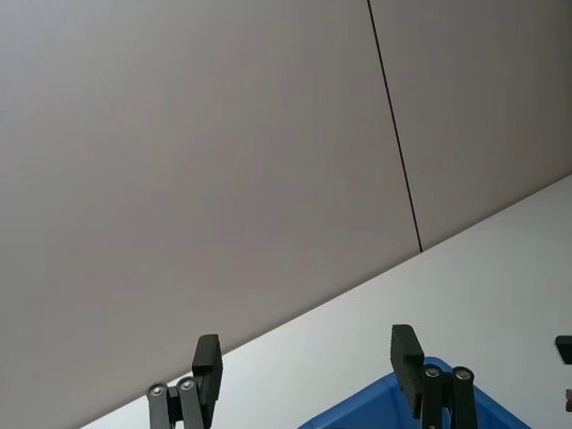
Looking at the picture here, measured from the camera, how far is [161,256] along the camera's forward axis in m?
0.52

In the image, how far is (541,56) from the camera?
0.70 metres

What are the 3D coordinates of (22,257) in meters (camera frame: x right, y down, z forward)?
(-0.292, 0.048, 0.460)

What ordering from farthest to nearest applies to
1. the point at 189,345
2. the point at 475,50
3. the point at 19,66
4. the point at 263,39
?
1. the point at 475,50
2. the point at 189,345
3. the point at 263,39
4. the point at 19,66

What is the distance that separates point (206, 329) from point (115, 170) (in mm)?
240

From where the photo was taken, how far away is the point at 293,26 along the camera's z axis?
530mm

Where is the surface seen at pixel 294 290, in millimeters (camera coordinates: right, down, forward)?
(12, 109, 608)

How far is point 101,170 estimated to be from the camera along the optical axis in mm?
474

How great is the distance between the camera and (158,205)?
50.8cm

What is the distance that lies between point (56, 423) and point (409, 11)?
0.72 m

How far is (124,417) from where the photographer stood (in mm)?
509

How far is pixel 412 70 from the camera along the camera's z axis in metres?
0.61

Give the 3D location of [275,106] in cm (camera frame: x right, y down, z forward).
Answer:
(-1.4, -14.0, 54.2)

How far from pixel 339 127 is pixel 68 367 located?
462mm

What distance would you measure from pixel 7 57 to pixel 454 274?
2.013 ft

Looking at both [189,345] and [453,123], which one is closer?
[189,345]

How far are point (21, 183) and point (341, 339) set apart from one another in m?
0.42

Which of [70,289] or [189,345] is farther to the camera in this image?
[189,345]

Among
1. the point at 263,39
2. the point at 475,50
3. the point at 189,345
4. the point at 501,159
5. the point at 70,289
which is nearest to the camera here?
the point at 70,289

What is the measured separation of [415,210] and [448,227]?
82 millimetres

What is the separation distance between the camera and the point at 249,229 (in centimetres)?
56.2

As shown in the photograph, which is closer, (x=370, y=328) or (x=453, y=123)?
(x=370, y=328)

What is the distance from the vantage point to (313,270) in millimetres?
614
